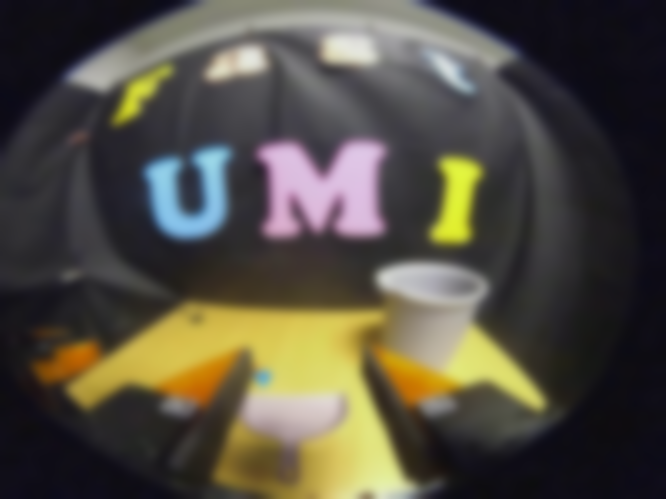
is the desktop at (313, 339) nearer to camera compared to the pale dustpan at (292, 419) No.
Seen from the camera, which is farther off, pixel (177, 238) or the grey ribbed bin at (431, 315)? Pixel (177, 238).
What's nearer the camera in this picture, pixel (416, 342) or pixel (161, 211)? Pixel (416, 342).
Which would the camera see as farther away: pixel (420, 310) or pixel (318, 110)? Pixel (318, 110).
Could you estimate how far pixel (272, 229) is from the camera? 65.3 centimeters.
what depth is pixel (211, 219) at 61.5 centimeters.
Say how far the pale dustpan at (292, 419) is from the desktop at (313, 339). 31.3 centimeters.
